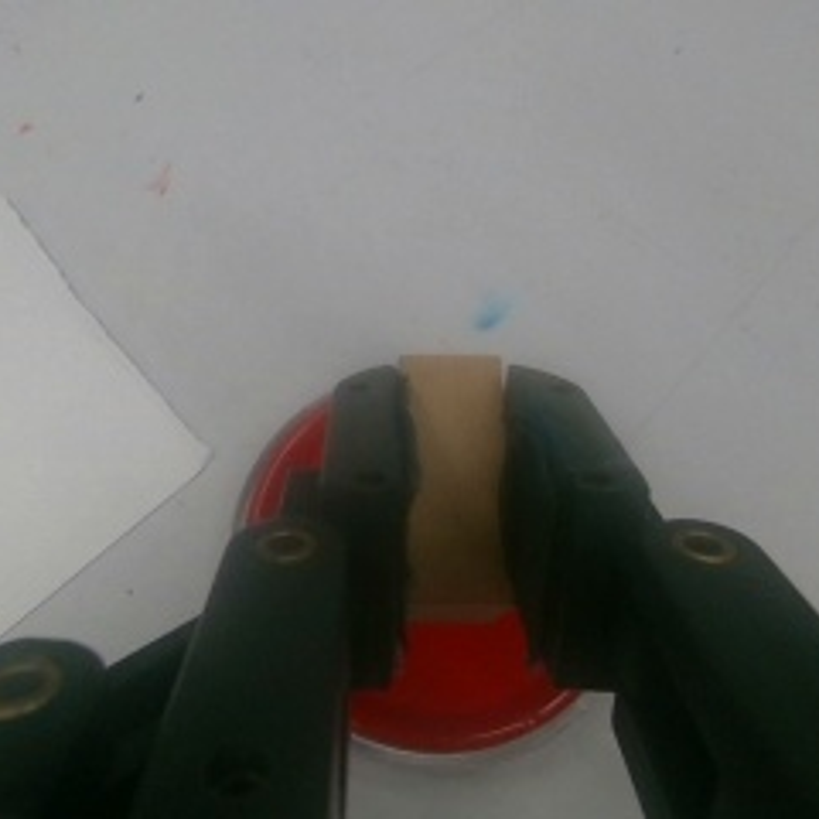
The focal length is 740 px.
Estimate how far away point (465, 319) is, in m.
0.188
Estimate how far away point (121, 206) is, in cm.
19.5
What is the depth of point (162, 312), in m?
0.181
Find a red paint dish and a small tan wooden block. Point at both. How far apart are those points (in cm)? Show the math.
Red paint dish: pixel (469, 697), depth ≈ 13.5 cm
Small tan wooden block: pixel (455, 383), depth ≈ 11.0 cm
Offset across the image ≈ 5.6 cm
Depth offset = 13.5 − 11.0 = 2.5 cm
Distance = √(offset across the image² + depth offset²) = √(5.6² + 2.5²) = 6.1 cm
